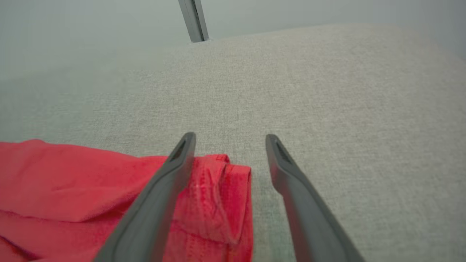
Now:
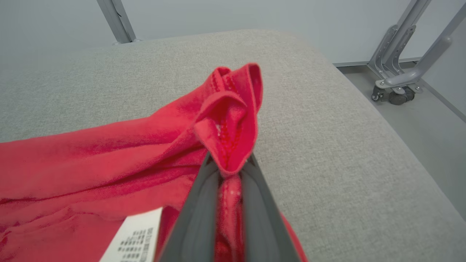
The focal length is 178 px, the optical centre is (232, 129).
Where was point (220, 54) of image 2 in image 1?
[331, 48]
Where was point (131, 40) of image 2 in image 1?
[203, 39]
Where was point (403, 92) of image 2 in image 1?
out of view
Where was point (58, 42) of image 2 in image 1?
[140, 42]
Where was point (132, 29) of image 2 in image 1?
[206, 27]
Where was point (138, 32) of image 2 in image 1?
[211, 31]
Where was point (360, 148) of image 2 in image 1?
out of view
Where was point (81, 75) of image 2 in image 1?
[183, 67]
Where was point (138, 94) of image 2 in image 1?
[251, 88]
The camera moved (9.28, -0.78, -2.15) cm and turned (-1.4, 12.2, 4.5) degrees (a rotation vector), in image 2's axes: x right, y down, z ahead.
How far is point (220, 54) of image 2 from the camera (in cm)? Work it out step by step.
Same point in image 1: (331, 48)
Lens distortion: small
Corrected for the turn = (331, 48) rotated by (1.4, -12.2, -4.5) degrees = (281, 44)
Shift in x = 281 - 220 = 61 px
Pixels from centre = 281 - 232 = 49 px
Depth = (focal length * move right - pixels from centre * move ahead) / shift = (178 * 9.28 - 49 * (-2.15)) / 61 = (1651.84 - (-105.35)) / 61 = 1757.19 / 61 = 28.8 cm
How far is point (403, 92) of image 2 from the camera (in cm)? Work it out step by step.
Same point in image 1: out of view, so can't triangulate
Estimated depth: about 60.2 cm
